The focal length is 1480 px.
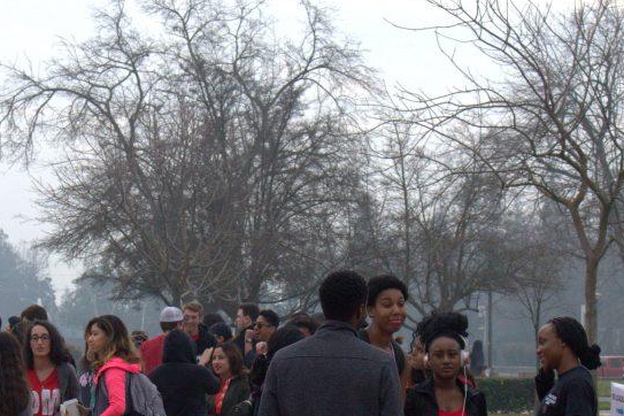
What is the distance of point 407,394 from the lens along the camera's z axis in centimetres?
803

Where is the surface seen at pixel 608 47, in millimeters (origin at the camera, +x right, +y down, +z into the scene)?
(4063, -2199, 20787)

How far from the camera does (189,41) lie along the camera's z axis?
3970 cm

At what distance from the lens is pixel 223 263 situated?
3782 cm

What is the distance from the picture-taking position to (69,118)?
129ft

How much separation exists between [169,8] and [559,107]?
22210 mm

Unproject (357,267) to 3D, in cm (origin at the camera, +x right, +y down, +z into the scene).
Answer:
(124, 161, 4016)

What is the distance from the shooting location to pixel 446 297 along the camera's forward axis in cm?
4001

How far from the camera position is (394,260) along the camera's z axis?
134 ft

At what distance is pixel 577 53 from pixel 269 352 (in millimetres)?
9519

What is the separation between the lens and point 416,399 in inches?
312

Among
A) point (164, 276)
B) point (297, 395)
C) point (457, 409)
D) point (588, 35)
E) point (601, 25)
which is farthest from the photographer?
point (164, 276)

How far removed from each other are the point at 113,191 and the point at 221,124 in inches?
155

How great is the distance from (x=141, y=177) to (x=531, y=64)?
70.7ft

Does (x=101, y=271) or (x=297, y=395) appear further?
(x=101, y=271)

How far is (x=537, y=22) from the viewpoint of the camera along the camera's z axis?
1838 centimetres

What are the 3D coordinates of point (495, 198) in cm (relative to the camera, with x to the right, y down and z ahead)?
(347, -18, 2834)

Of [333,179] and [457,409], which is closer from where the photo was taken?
[457,409]

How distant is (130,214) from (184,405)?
79.4 feet

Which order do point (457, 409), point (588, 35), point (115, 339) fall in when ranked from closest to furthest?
point (457, 409) < point (115, 339) < point (588, 35)

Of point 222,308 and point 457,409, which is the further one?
point 222,308

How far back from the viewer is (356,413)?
254 inches

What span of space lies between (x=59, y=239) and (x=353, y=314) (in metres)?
33.9
